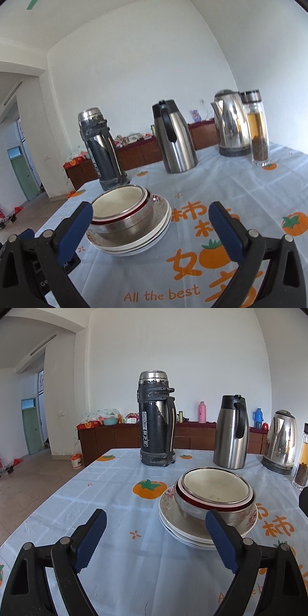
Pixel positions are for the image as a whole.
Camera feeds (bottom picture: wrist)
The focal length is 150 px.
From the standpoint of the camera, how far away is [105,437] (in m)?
2.37

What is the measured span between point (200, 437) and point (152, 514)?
78.41 inches

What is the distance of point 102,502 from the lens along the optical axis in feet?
1.03

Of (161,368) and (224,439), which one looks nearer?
(224,439)

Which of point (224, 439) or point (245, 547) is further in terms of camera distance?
point (224, 439)

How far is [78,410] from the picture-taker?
269.1 cm

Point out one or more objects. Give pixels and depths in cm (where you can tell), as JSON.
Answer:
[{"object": "stacked plates", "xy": [184, 533], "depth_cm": 16.7}, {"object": "bowls", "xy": [215, 495]}]

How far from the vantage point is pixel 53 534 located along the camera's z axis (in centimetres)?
20.8

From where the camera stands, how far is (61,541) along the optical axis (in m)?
0.06

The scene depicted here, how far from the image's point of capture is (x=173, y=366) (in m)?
2.11

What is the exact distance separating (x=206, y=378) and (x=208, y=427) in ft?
3.05

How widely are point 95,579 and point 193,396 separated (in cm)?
255.9

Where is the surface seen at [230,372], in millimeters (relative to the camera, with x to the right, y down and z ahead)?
(1310, -1580, 1915)

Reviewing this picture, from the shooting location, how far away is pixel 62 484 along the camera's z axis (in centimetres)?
207.2

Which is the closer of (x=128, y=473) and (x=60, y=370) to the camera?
(x=128, y=473)

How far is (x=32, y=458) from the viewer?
11.914 ft

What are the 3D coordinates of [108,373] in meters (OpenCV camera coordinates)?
(-0.864, -1.721, 2.353)

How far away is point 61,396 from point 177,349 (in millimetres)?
2695
